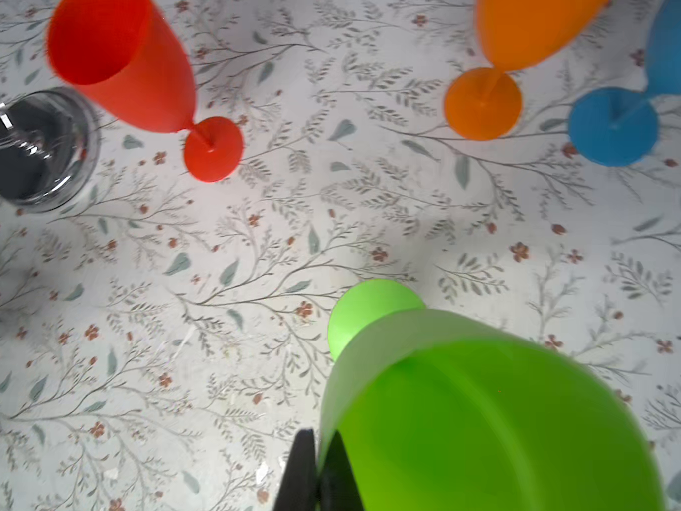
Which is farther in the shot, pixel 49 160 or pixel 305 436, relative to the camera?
pixel 49 160

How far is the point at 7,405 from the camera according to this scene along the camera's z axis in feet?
1.16

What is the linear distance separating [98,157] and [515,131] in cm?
47.4

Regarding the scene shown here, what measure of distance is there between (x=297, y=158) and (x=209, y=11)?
0.23m

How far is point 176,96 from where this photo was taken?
25.2 cm

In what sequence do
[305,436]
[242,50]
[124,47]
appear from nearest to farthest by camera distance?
[305,436], [124,47], [242,50]

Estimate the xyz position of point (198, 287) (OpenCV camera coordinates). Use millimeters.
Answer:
(-155, 32, 353)

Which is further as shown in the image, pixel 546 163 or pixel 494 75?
pixel 546 163

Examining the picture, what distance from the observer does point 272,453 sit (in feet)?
1.03

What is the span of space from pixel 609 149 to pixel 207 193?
1.319 ft

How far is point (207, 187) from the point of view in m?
0.37

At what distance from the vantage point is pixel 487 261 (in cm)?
32.4

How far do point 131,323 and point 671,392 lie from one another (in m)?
0.50

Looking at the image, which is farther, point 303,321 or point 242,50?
point 242,50

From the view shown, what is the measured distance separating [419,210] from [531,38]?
15.3 cm

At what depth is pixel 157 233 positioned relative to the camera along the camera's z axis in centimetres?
36.9

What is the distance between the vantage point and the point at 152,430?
331 millimetres

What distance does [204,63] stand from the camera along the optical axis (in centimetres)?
40.2

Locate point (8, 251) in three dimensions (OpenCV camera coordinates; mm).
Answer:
(-412, -5, 388)

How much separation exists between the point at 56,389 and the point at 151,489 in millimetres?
152

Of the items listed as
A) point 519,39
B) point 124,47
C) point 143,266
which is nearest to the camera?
point 519,39

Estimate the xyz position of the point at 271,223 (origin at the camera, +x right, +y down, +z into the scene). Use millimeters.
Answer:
(-76, -33, 356)

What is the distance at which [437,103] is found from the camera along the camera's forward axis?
35.8 cm
